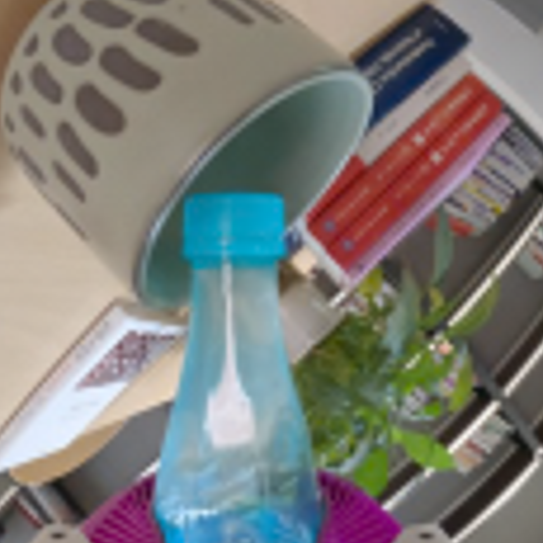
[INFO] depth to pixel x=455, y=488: 1.77 m
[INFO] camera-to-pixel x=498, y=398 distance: 1.54 m
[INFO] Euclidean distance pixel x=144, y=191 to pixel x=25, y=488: 2.44 m
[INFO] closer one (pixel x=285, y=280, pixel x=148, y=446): pixel x=285, y=280
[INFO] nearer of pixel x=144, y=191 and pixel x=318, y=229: pixel x=144, y=191
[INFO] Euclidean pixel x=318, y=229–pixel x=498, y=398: 1.67 m
